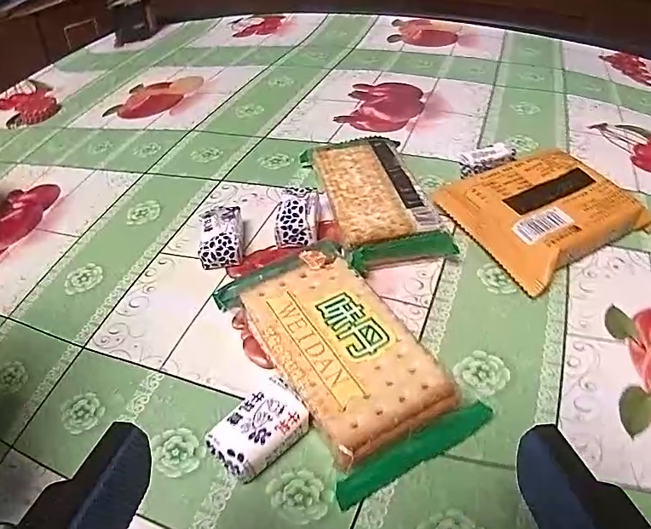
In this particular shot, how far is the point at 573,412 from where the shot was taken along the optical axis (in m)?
0.177

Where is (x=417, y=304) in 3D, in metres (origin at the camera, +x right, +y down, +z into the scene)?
(0.040, 0.017, 0.226)

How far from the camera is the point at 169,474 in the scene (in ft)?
0.565

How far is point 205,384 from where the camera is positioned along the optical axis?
20.1 cm

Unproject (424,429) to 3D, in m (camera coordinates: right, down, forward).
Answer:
(0.034, 0.056, 0.170)

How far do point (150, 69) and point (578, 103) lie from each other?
0.414 m

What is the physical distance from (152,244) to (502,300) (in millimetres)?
180

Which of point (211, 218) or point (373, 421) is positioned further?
point (211, 218)

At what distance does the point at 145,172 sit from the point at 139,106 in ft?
0.419

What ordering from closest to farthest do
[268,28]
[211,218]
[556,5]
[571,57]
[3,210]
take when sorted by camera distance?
[211,218]
[3,210]
[571,57]
[268,28]
[556,5]

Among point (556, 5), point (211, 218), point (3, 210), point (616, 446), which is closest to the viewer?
point (616, 446)

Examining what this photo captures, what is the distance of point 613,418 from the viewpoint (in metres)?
0.173

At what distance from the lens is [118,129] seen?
1.288ft

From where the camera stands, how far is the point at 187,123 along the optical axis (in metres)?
0.384

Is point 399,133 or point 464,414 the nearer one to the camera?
point 464,414

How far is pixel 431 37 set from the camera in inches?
19.47

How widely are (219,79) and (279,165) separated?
18.0cm

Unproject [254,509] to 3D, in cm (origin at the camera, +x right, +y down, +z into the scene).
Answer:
(-2.4, 8.2, 16.1)

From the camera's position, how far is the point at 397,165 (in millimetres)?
274

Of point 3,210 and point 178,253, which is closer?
point 178,253

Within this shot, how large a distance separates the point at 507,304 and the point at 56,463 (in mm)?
201

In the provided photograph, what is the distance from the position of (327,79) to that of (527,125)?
0.562 feet

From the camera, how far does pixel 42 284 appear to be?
0.847ft
